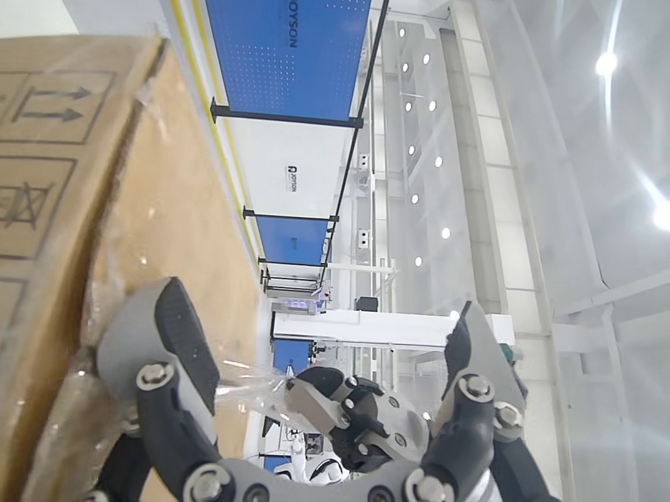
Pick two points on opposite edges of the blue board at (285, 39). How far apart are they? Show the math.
True size ≈ 91.8 cm
Edges: (213, 39), (363, 39)
Apparent size = 363 - 213 = 150 px
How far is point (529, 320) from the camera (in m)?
6.64
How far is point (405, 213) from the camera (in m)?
9.03
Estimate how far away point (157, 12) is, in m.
1.34
